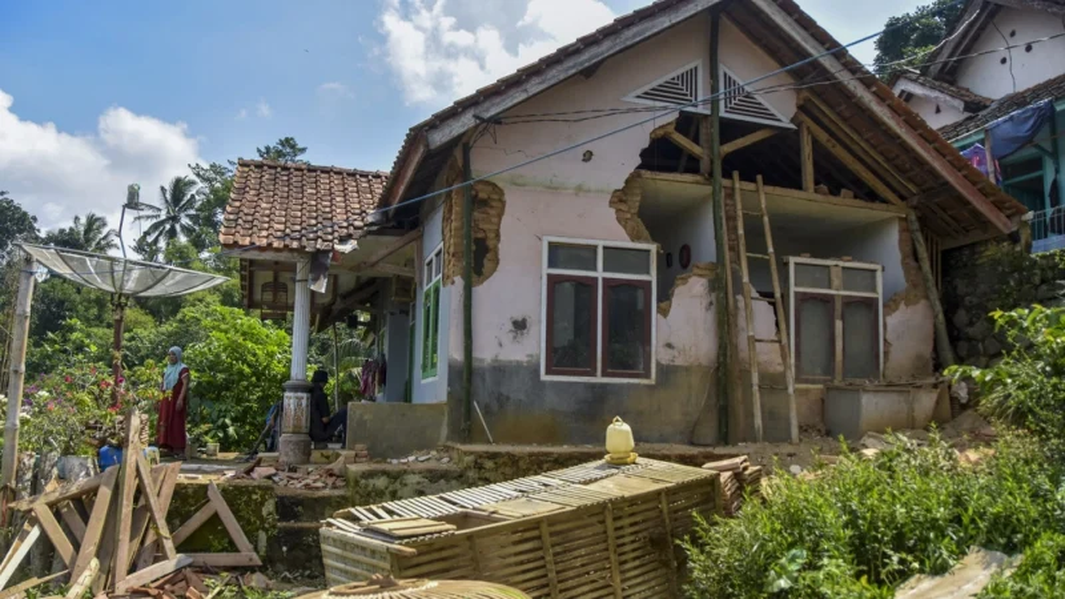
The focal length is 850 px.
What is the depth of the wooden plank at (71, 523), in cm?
747.7
